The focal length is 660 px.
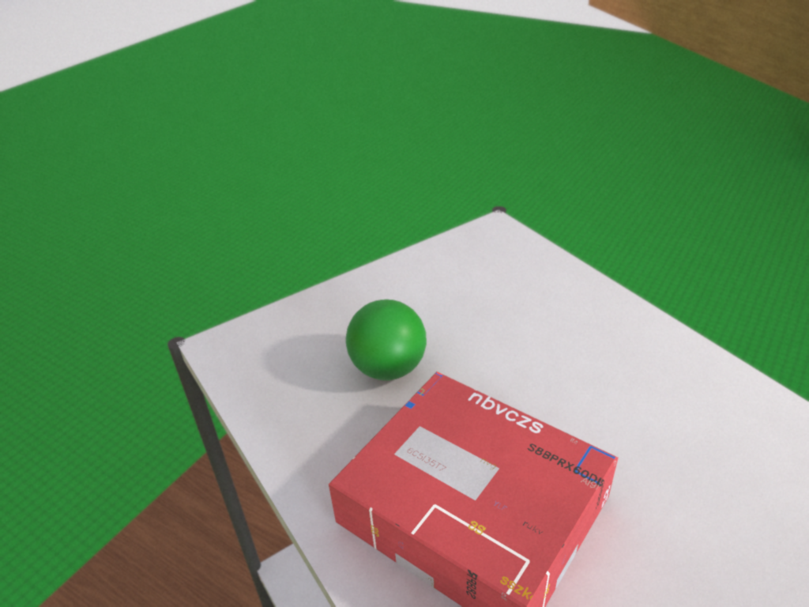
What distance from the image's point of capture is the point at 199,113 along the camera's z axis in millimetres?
3797

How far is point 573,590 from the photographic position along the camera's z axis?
0.242 m

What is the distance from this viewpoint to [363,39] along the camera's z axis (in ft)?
15.556

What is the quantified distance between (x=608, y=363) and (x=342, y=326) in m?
0.142

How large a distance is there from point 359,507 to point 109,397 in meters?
2.021

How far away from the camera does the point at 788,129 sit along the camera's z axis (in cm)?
329.1

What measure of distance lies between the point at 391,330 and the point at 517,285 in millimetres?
111

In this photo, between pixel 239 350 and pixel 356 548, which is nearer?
pixel 356 548

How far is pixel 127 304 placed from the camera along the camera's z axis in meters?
2.411

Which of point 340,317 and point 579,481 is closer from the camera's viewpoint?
point 579,481

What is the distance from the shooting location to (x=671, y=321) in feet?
1.169

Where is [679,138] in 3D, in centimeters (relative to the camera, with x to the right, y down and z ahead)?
(135.6, -81.4, 326.4)

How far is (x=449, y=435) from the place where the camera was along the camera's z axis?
26.7 centimetres

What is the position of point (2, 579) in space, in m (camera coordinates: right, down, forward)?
(-0.963, 0.662, 1.583)

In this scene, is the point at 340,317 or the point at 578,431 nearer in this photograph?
the point at 578,431

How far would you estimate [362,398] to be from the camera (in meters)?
0.322

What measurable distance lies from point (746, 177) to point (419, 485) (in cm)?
314.5
